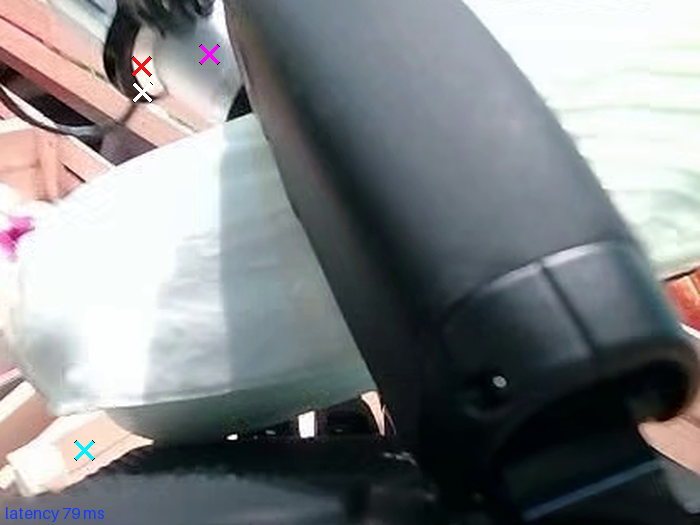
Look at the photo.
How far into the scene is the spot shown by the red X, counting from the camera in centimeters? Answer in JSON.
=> {"result_cm": 19.9}
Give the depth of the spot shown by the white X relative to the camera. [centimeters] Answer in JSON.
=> {"result_cm": 20.9}
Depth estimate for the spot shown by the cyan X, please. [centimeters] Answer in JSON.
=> {"result_cm": 44.8}
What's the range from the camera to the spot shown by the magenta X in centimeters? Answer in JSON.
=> {"result_cm": 19.1}
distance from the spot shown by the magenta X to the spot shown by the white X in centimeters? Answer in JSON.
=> {"result_cm": 3.8}
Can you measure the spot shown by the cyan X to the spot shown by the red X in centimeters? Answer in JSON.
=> {"result_cm": 38.9}
